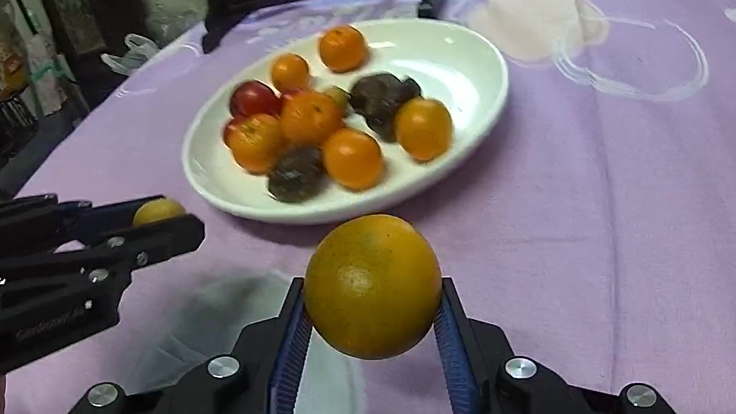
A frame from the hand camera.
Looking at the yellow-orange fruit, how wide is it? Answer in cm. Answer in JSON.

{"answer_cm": 3.6}

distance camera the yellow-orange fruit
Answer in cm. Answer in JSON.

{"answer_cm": 9.8}

